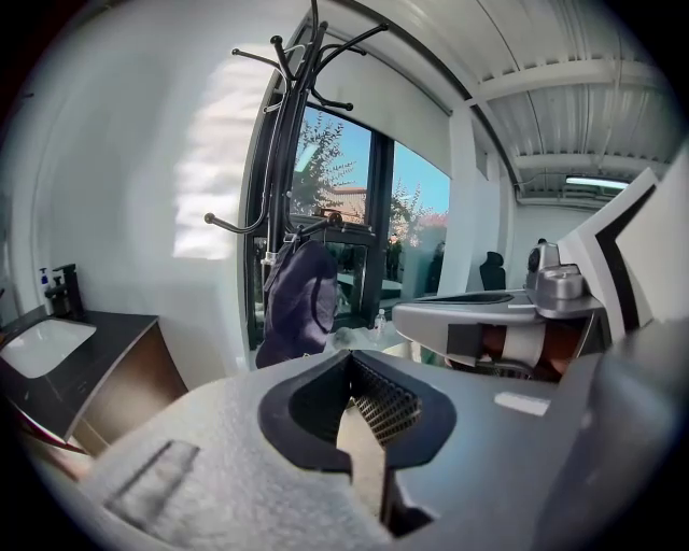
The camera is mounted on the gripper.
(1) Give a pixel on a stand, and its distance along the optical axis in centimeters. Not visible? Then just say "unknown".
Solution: <283, 161>, 25.3 centimetres
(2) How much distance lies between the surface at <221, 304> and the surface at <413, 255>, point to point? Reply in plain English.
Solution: I'd say 133.0 centimetres.
